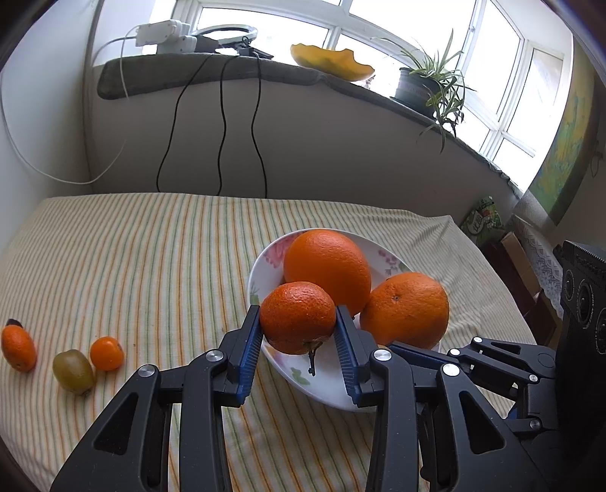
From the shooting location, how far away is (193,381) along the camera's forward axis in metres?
0.06

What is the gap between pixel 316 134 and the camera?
16.65 inches

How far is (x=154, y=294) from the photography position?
0.17 meters

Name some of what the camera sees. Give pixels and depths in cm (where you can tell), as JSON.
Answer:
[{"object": "sill", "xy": [212, 72], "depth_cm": 28.5}, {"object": "potted plant", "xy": [420, 87], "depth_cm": 41.6}, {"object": "mandarin", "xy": [297, 316], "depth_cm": 9.6}, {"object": "greenish kiwi", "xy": [73, 370]}, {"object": "yellow dish", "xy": [331, 61], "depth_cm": 32.7}, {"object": "white flowered plate", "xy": [322, 382], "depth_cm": 13.5}]

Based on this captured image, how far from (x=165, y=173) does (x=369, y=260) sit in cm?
39.5

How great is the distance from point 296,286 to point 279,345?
29 mm

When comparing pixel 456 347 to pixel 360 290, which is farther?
pixel 456 347

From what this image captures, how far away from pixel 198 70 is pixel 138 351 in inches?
16.04

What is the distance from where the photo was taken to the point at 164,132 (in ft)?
1.08

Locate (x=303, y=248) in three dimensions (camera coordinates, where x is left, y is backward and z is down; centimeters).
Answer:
(-0.4, -17.0, -0.2)

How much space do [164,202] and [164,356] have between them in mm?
192

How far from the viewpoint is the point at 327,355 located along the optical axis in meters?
0.17

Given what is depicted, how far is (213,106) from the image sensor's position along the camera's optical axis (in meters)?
0.33

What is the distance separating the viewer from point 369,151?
0.47 metres

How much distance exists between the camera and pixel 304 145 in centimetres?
43.5

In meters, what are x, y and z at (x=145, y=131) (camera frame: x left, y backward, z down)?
(0.279, -0.314, -0.218)

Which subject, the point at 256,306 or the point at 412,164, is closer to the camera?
the point at 256,306

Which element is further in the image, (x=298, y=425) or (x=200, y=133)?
(x=200, y=133)
